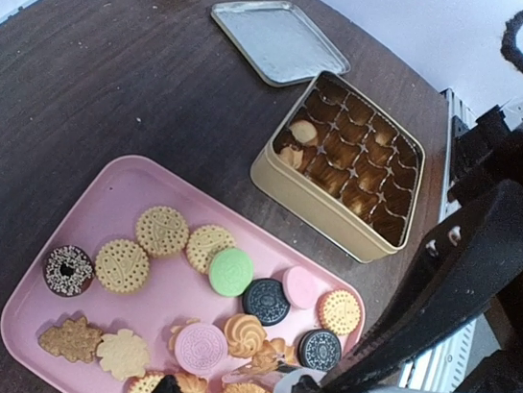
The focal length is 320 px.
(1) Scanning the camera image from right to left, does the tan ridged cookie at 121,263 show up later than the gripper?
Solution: Yes
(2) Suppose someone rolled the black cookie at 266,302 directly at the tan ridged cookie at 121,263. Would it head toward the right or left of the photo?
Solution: Left
